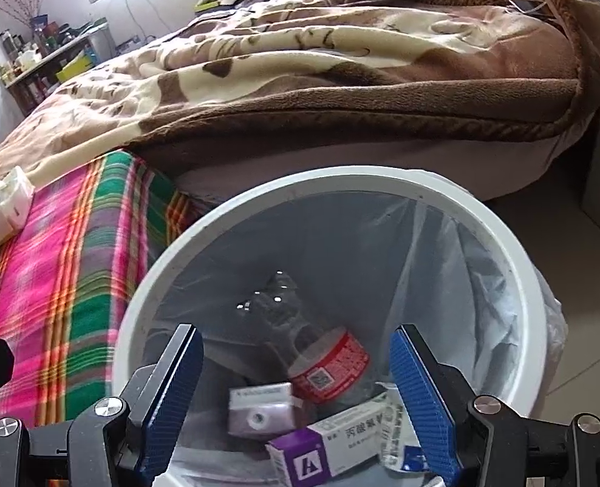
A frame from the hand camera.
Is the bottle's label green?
No, it's red.
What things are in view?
A lined bin holding a clear bottle, small boxes and a packet, with a blanketed bed, a plaid cloth and a cluttered shelf around it.
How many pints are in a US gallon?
There are eight pints in a US gallon.
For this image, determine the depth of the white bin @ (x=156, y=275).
24.1 centimeters
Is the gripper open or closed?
The gripper is open.
